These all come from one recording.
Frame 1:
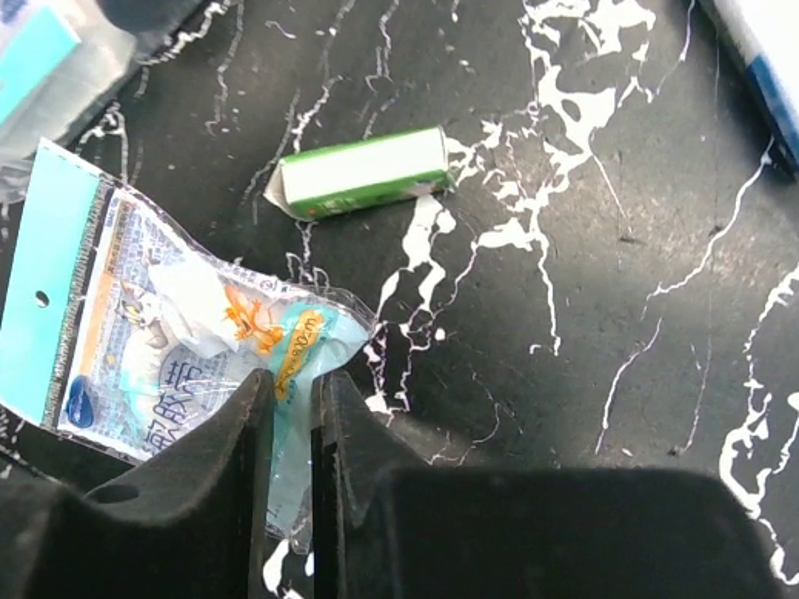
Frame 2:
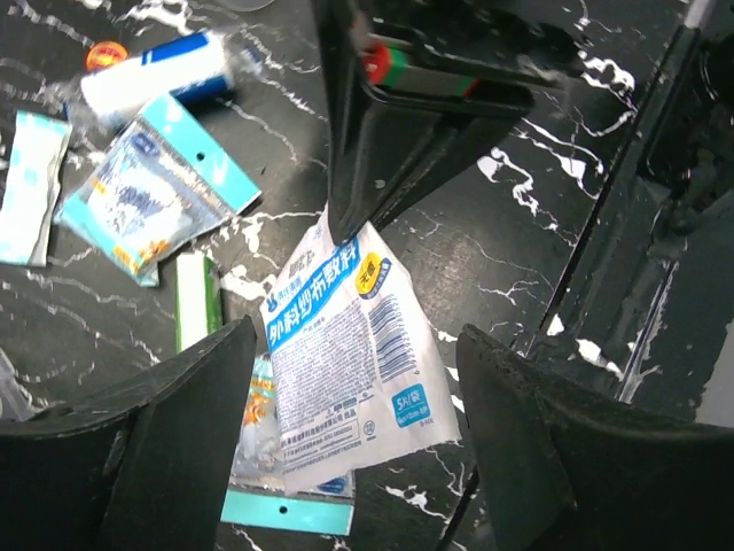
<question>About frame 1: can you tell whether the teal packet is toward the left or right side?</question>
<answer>left</answer>
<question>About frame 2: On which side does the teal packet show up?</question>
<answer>left</answer>
